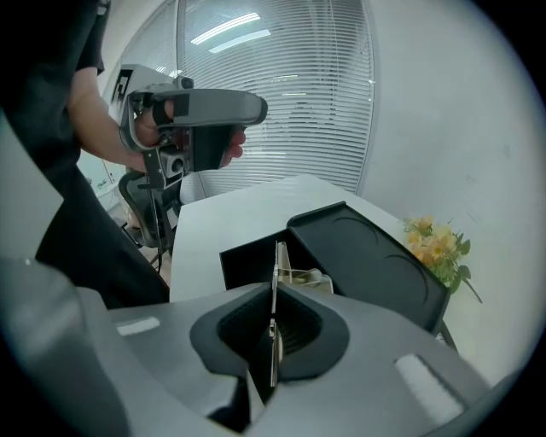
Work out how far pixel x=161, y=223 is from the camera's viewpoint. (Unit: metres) 0.807
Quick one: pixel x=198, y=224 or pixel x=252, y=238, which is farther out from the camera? pixel x=198, y=224
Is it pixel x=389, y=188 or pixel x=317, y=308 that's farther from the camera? pixel x=389, y=188
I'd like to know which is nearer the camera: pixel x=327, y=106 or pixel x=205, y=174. pixel x=327, y=106
